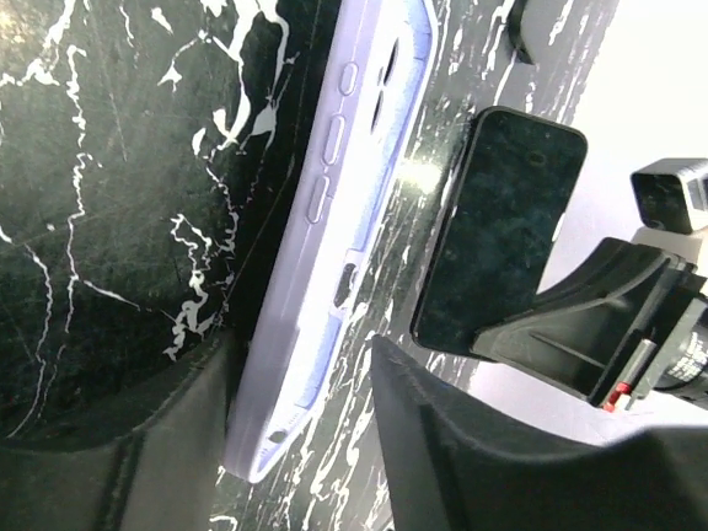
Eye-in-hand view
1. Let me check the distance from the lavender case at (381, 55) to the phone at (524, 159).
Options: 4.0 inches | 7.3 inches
7.3 inches
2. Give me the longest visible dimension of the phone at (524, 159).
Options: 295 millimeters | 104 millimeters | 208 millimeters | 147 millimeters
147 millimeters
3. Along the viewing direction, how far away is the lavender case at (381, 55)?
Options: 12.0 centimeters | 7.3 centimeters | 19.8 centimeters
12.0 centimeters
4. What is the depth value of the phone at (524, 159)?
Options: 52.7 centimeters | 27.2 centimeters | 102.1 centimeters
27.2 centimeters
